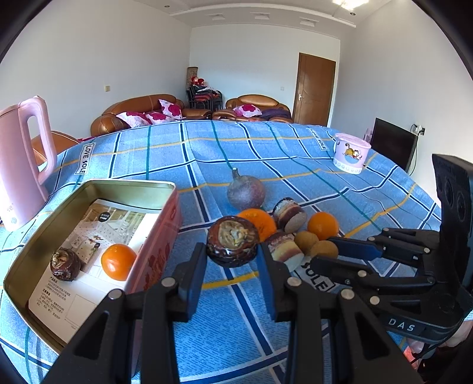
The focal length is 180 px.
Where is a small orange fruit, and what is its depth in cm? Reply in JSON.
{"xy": [117, 260], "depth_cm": 12.0}
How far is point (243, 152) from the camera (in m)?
0.385
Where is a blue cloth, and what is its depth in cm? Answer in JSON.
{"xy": [230, 339], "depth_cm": 10.5}
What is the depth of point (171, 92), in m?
3.152
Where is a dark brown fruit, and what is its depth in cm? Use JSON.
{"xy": [232, 239], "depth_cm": 11.2}
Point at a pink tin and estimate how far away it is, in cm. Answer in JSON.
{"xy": [350, 149], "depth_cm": 35.2}
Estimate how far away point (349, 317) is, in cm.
4.9
